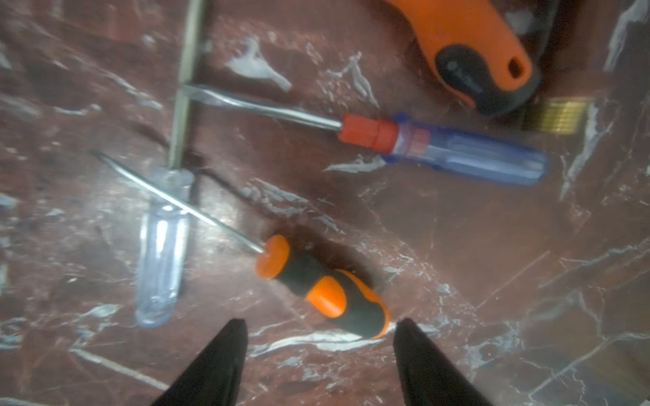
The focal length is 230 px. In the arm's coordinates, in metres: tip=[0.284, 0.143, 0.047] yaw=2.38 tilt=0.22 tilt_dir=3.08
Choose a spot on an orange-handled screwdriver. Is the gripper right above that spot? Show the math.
Orange-handled screwdriver: at (335, 291)
Where the gripper would land: (315, 301)
Offset right in the picture ≈ 0.011 m
Offset up in the picture ≈ 0.003 m
Picture right, in the arm's axes = (cos(yaw), sin(yaw)) = (cos(2.38), sin(2.38)) = (-0.724, 0.690)
Picture up, in the arm's axes = (-sin(yaw), cos(yaw)) = (-0.690, -0.724)
Move = offset right * picture right + offset up * picture up = 0.011 * (-0.724, 0.690) + 0.003 * (-0.690, -0.724) = (-0.010, 0.005) m
Goal = tip + move = (0.284, 0.143) + (-0.010, 0.005) = (0.274, 0.148) m
Distance to move = sqrt((-0.010)^2 + 0.005^2) = 0.011 m
Lined up (within 0.02 m)? 0.011 < 0.02, so yes
